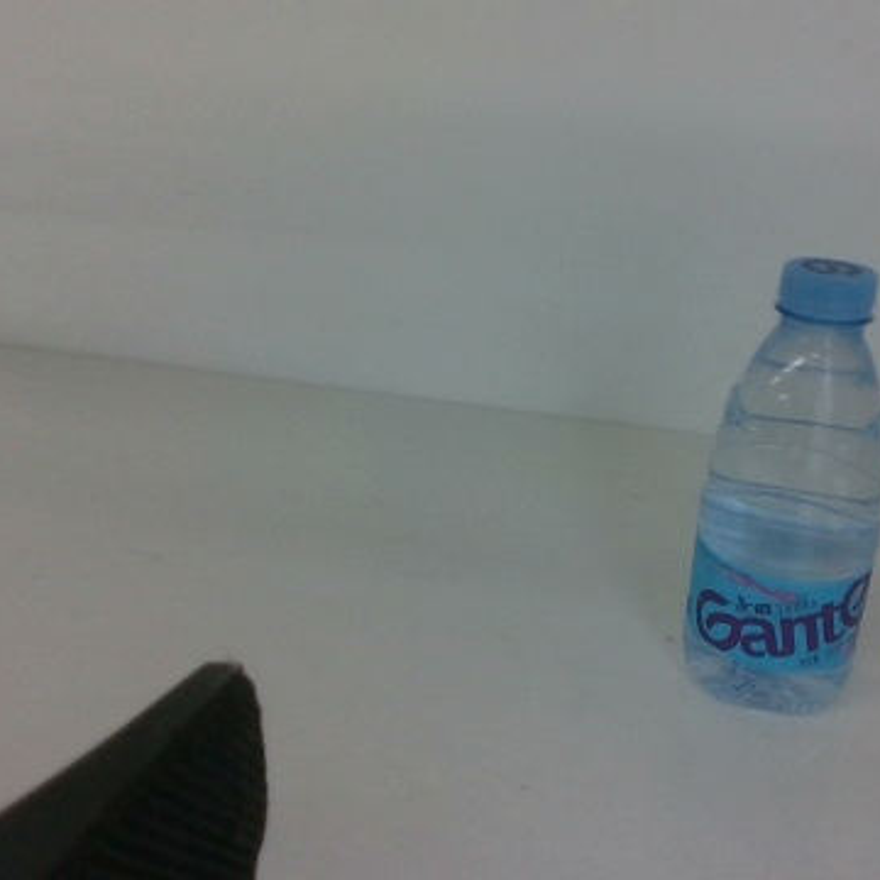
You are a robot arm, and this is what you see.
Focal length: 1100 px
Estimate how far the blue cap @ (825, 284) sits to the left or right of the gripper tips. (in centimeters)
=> For the blue cap @ (825, 284): 8.2 cm to the right.
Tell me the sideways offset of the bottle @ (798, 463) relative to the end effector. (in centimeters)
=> Estimate: 7.9 cm to the right.
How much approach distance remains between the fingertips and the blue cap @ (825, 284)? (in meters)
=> Estimated 0.245 m.
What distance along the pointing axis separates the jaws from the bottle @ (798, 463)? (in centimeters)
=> Approximately 24.7 cm.
